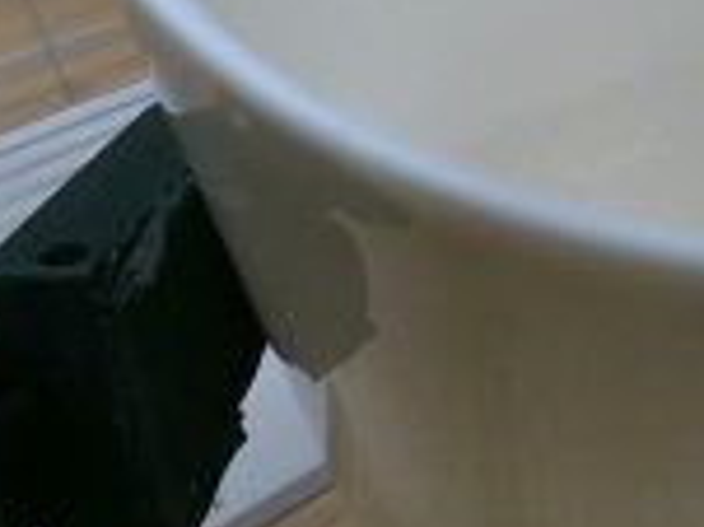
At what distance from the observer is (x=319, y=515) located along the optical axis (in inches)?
9.50

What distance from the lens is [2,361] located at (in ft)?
0.262

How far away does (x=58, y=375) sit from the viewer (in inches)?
3.11

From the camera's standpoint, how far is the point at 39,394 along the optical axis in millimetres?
80

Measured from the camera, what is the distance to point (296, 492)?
0.239 meters

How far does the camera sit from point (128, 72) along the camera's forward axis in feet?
1.147
